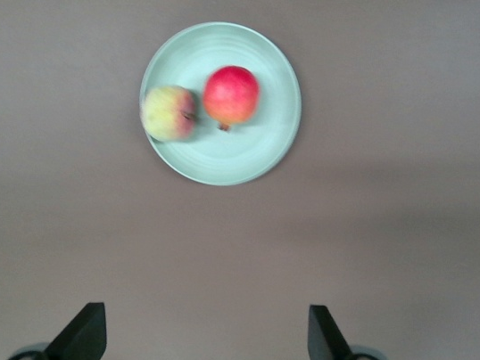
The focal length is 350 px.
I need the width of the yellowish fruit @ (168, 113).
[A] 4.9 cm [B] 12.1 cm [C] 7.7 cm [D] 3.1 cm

C

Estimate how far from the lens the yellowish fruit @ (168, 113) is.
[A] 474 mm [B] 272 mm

A

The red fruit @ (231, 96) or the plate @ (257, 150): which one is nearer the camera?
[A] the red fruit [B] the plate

A

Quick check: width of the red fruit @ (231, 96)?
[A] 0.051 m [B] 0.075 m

B

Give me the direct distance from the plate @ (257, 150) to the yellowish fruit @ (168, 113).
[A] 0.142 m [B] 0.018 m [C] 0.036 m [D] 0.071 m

A

